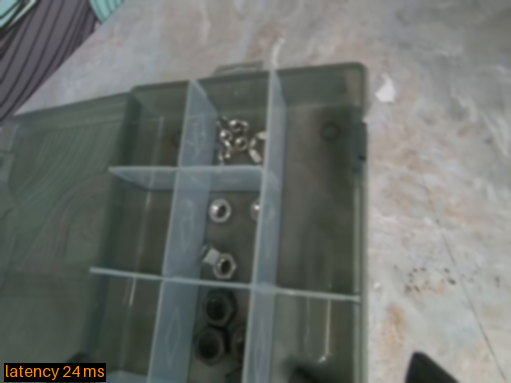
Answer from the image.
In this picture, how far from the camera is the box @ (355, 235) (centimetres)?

23.8 cm.

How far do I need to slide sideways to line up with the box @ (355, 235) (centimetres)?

7.5 cm right.

